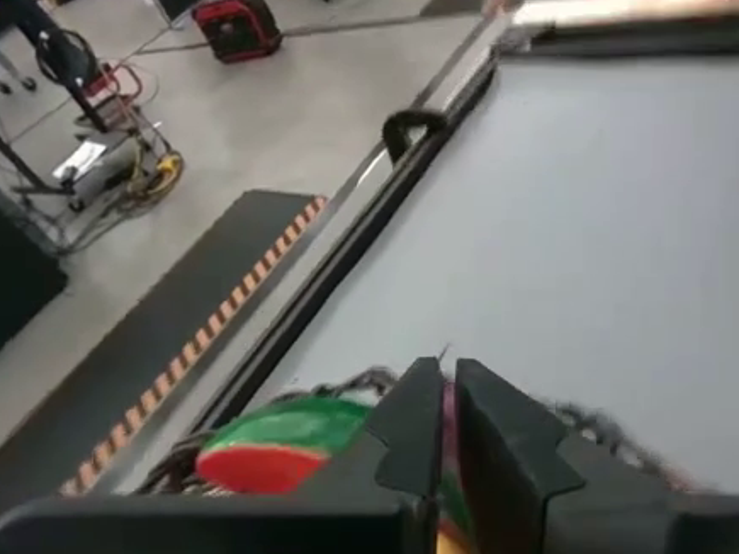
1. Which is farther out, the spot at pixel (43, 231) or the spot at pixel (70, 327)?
the spot at pixel (43, 231)
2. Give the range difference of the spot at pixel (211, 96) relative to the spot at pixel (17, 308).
approx. 1.13 meters
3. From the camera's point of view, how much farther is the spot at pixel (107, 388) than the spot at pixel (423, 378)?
approx. 1.74 meters
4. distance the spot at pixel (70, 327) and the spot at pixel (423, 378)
approx. 2.39 meters
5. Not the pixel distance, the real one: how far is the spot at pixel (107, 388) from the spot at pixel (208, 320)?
approx. 0.39 meters
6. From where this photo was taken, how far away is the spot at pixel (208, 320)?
approx. 1.87 meters
